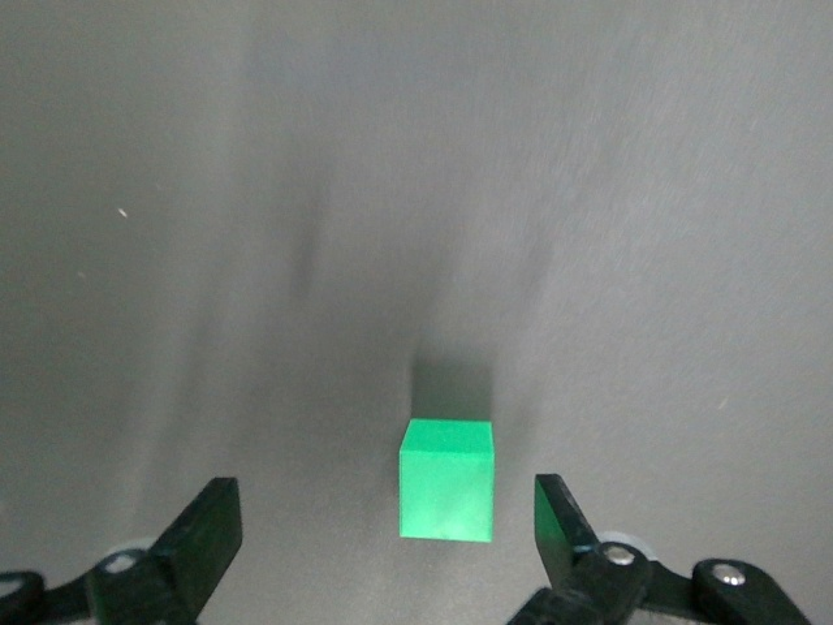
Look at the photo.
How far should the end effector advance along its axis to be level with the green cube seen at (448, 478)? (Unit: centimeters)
Approx. 1.9 centimeters.
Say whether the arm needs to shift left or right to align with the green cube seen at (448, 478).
Pretty sure it's right.
